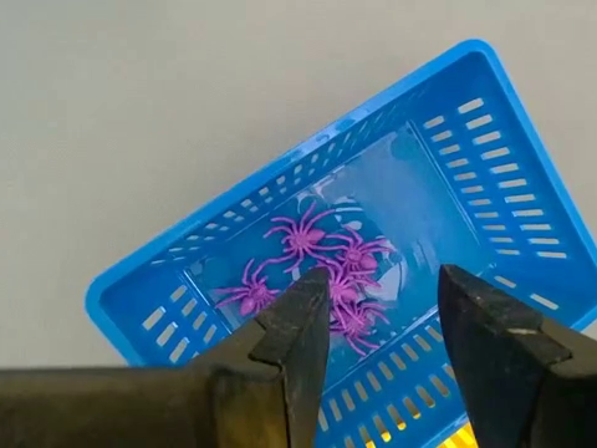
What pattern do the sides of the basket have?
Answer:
The sides have rows of narrow slots cut through them.
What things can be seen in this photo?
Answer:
A blue plastic basket holding several purple toy spiders, dark gripper fingers, and a bit of something yellow at the bottom edge, all over a plain pale surface.
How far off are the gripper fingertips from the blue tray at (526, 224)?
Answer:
3.5 inches
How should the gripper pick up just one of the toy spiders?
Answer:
Close gently on the body of a spider that lies apart from the others, so that tangled legs don't drag more along.
